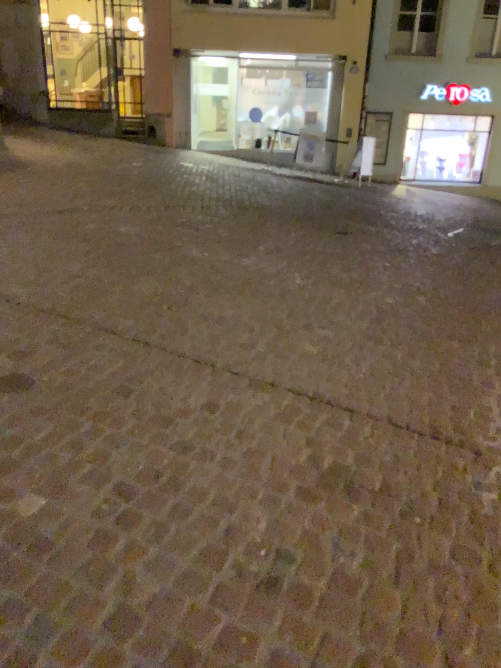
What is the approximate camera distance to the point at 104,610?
1434 millimetres

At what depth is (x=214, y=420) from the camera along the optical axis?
234 cm

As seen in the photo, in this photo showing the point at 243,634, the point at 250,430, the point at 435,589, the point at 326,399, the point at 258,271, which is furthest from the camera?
the point at 258,271

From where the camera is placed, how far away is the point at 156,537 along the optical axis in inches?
66.4

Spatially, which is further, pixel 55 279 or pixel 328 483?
pixel 55 279

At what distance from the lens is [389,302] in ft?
13.8

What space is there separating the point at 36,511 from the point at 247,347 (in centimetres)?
159

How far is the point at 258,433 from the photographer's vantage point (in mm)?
2291

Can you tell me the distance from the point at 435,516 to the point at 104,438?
49.6 inches

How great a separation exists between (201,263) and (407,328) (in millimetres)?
1775

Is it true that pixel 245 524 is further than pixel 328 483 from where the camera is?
No

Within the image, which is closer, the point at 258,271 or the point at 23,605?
the point at 23,605

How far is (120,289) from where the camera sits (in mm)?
3713

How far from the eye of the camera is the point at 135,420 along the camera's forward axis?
7.45 feet

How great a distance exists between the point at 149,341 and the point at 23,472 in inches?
46.8

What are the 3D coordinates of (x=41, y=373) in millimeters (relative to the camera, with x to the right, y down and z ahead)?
(-968, 216, 2545)

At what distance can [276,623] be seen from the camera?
1.45 metres

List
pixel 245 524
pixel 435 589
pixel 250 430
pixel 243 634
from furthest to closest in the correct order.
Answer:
1. pixel 250 430
2. pixel 245 524
3. pixel 435 589
4. pixel 243 634

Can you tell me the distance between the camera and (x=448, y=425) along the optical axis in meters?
2.54

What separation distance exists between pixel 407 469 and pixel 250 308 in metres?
1.81

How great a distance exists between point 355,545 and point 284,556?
0.24 meters

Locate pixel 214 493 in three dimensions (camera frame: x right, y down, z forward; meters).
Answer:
(-0.12, 0.58, 1.91)

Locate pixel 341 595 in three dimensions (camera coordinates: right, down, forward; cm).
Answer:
(26, 77, 156)
